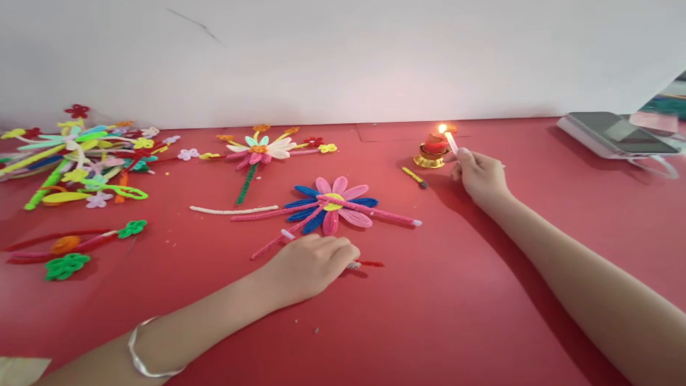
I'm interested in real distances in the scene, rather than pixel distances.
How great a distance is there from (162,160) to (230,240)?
31.2 cm

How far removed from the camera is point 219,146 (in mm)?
490

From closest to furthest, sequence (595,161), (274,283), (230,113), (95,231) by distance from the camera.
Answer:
1. (274,283)
2. (95,231)
3. (595,161)
4. (230,113)

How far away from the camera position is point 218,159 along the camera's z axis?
45.5 centimetres

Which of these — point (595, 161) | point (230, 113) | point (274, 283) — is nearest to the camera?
point (274, 283)

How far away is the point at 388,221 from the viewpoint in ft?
1.174

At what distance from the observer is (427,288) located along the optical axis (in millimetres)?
300

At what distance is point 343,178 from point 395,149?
16.1 cm

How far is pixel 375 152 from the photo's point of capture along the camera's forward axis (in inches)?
19.14

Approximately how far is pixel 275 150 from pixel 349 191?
0.193m

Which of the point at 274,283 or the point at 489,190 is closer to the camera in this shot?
the point at 274,283

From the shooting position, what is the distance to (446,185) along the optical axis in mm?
423

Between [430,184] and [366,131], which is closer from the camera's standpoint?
[430,184]

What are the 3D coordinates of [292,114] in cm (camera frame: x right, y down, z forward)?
(-12.0, -24.8, 53.9)

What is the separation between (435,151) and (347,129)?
0.214 m

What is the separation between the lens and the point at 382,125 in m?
0.555

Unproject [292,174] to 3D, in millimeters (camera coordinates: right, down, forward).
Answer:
(-94, -46, 434)

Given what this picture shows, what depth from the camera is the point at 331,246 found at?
27.6 centimetres

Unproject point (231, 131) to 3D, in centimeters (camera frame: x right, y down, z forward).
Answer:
(-27.0, -19.8, 53.8)

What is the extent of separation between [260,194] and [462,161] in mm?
326

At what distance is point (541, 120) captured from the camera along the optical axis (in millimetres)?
563

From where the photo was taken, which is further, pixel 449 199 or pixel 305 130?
pixel 305 130

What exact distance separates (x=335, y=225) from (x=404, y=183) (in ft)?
0.533
